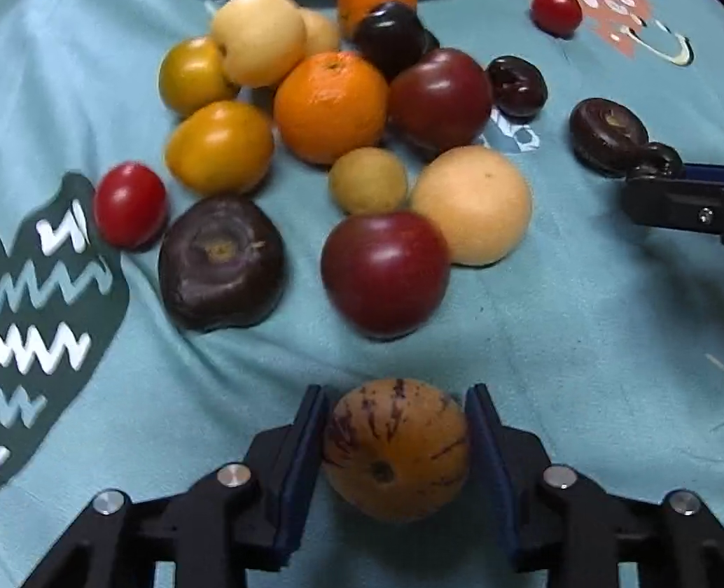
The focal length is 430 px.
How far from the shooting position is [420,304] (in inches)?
4.90

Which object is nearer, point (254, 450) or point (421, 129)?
point (254, 450)

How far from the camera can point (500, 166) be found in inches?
5.48

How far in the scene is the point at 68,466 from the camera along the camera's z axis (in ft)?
0.395

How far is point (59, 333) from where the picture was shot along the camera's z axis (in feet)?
0.453

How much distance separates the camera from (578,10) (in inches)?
7.74

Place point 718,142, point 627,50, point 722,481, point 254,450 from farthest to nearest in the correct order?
point 627,50 > point 718,142 > point 722,481 > point 254,450

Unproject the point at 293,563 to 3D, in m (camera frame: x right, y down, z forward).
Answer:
(-0.023, 0.084, 0.115)

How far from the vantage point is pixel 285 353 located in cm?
13.9

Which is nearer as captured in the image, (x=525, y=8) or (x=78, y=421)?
(x=78, y=421)

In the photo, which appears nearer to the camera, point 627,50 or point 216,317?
point 216,317

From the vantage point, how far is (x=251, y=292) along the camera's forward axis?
0.132 m

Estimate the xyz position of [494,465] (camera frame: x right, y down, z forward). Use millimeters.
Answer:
(28, 37, 84)

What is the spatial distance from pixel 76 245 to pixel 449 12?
232 millimetres

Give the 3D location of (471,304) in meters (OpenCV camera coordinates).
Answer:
(0.038, 0.004, 0.148)

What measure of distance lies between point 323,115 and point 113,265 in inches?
3.89

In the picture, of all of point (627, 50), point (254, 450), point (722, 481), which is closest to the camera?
point (254, 450)

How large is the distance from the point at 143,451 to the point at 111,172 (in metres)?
0.101

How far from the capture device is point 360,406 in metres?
0.108

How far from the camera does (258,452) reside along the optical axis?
0.091m

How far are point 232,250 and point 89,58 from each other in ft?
0.618

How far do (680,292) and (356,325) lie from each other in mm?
144

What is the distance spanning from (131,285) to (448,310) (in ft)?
0.384
